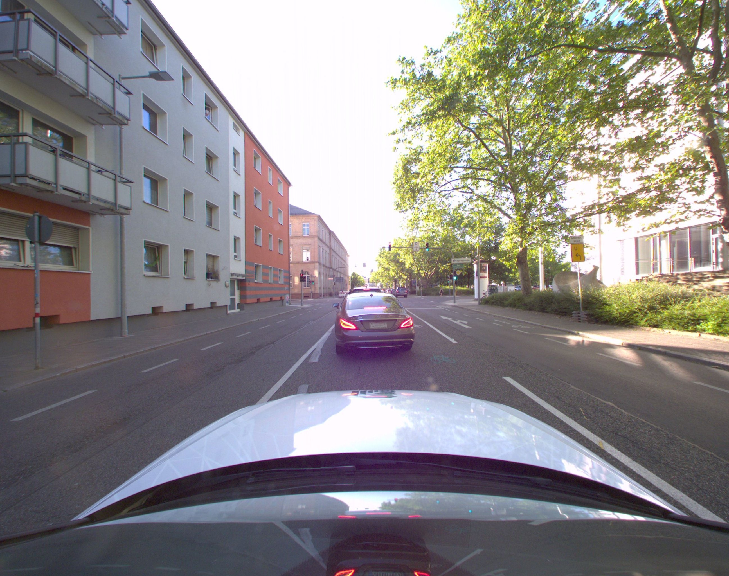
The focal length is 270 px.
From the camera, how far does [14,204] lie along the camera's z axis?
21.3 feet

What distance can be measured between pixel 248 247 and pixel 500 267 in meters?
42.6

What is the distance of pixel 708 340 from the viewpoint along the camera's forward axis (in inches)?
266

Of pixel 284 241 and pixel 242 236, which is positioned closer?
pixel 242 236

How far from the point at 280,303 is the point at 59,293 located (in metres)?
18.1

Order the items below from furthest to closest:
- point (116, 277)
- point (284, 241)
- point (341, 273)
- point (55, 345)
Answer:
point (341, 273)
point (284, 241)
point (116, 277)
point (55, 345)

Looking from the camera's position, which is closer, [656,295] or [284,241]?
[656,295]

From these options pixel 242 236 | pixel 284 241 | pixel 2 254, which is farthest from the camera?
pixel 284 241

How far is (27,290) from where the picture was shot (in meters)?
6.74

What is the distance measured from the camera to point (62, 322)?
7.50 meters

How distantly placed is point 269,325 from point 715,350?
13658 millimetres

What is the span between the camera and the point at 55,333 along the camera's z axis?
7437 mm

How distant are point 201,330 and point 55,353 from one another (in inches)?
160

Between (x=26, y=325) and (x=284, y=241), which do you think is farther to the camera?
(x=284, y=241)

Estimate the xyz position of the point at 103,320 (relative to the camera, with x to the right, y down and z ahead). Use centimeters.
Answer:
(-855, 108, 875)

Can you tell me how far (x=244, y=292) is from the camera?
18.3 metres

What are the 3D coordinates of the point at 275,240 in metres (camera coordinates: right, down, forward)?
(-8.28, -3.95, 23.90)

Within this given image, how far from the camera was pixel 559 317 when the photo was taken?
12.7m

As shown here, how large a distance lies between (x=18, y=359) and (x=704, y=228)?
17593mm

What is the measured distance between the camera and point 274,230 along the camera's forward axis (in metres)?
23.9

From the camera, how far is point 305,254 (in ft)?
147

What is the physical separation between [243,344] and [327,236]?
4780 centimetres

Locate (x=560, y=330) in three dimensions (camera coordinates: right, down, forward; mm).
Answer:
(6947, 1571, 9942)
